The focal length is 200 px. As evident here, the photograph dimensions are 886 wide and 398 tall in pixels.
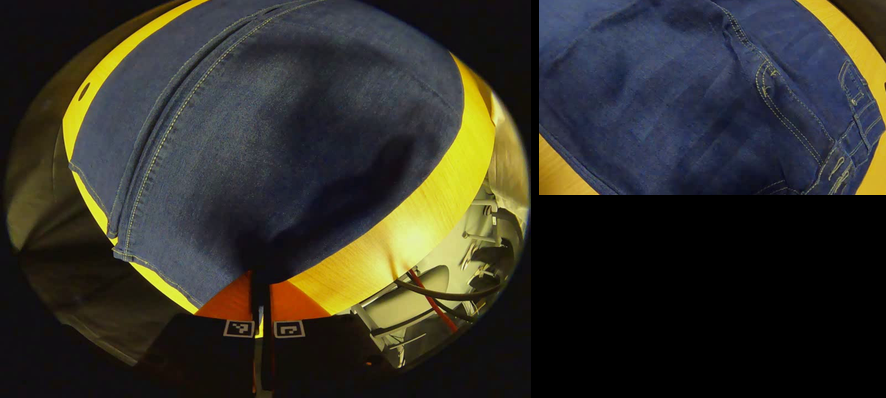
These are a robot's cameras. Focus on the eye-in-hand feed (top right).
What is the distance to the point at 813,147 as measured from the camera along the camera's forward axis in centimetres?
16.2

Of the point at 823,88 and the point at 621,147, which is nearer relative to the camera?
the point at 621,147

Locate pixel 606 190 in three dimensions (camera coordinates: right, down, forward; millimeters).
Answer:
(-77, 76, 110)

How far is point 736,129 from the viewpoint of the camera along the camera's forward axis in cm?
15.1

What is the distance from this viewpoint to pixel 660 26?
0.161 meters

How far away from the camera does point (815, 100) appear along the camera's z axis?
7.05 inches

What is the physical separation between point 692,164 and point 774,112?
86 mm

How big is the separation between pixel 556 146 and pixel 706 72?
0.141 metres

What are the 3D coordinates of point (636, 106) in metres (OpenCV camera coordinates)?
(-0.056, 0.007, 0.136)

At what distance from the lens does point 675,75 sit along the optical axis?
0.151 metres

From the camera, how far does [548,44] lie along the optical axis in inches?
5.17

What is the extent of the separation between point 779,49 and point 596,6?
19.2 centimetres

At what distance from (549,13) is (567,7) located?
2.5 cm

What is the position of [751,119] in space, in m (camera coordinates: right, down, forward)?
(0.033, 0.019, 0.157)

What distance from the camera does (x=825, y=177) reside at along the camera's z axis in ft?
0.498

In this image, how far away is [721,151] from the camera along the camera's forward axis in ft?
0.467

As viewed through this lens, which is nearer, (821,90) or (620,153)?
(620,153)

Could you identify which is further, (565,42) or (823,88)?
(823,88)

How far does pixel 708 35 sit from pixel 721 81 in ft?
0.172

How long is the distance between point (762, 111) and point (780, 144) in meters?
0.036

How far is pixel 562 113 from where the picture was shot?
121mm
